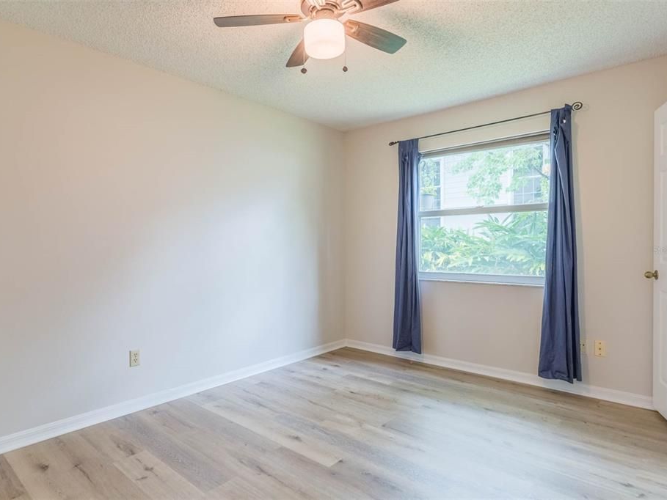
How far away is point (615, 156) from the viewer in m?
3.01

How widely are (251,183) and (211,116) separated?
2.15 ft

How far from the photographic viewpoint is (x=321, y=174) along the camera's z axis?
4353 mm

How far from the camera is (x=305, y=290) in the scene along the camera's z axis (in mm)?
4183

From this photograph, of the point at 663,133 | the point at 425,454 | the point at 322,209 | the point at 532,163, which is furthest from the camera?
the point at 322,209

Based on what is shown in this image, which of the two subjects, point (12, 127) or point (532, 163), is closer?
point (12, 127)

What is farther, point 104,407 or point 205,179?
point 205,179

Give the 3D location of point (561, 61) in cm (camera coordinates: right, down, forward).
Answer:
(160, -133, 288)

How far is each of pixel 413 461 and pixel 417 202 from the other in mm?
2456

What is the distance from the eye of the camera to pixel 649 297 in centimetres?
288

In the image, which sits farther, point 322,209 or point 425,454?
point 322,209

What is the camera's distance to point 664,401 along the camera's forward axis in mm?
2648

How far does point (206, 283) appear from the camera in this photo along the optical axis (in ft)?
10.6

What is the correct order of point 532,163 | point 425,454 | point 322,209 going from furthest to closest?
point 322,209, point 532,163, point 425,454

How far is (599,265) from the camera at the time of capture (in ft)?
10.1

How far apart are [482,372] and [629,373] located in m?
1.06

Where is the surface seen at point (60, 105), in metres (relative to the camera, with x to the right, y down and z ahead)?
(-1.71, -0.91, 2.44)

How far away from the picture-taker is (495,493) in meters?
1.89

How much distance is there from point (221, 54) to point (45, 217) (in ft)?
5.04

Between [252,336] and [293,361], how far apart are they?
59 centimetres

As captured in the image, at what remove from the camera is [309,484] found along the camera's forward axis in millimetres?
1932

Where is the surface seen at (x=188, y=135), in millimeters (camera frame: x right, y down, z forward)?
(-1146, -904, 3112)

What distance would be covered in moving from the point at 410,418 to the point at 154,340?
190cm
